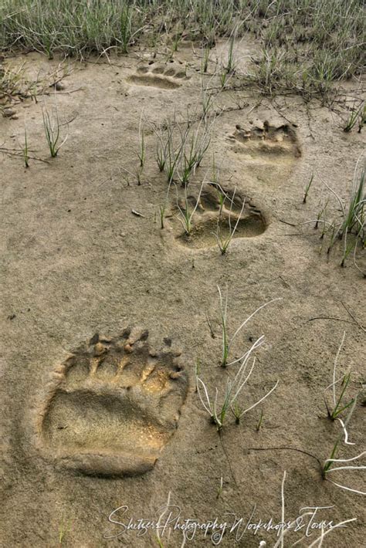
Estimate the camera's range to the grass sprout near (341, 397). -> 77.3 centimeters
